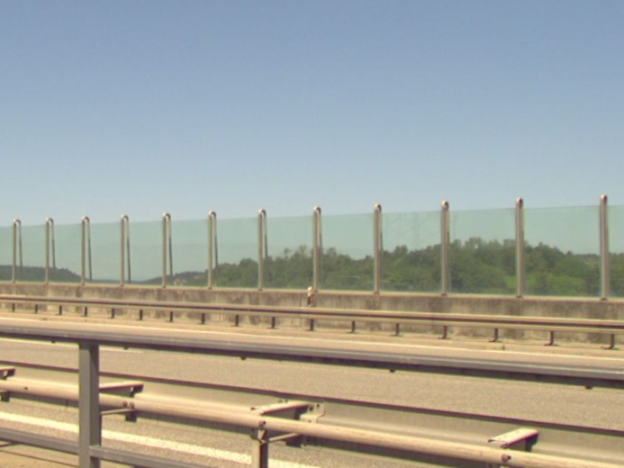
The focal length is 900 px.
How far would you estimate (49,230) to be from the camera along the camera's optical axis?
33496 millimetres

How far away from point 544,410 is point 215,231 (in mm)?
19216

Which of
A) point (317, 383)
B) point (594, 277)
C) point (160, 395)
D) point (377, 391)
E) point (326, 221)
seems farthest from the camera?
point (326, 221)

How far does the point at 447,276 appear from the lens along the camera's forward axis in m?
25.7

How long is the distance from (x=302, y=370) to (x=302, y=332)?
1118 centimetres

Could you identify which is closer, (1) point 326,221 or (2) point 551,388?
(2) point 551,388

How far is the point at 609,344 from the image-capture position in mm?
22966

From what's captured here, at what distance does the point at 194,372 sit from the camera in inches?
579

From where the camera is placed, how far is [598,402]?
12312 millimetres

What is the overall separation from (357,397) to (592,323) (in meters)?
11.5

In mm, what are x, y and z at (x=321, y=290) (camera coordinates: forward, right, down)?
(27139, 183, 1618)

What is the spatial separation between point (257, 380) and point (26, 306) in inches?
821

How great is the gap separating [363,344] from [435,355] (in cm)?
395

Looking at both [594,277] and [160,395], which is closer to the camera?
[160,395]

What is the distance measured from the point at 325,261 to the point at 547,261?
6.37 meters

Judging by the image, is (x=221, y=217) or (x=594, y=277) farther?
(x=221, y=217)

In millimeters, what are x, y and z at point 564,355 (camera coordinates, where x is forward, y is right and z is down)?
(21446, 5495, 2666)

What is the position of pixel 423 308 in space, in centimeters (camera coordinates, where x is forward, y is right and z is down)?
(2544, 292, 197)

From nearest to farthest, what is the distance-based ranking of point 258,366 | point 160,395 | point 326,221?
point 160,395, point 258,366, point 326,221

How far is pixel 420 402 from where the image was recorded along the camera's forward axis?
11603 mm

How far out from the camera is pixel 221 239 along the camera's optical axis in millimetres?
29536

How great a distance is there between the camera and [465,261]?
25.2 meters

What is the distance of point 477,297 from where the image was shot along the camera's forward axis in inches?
979
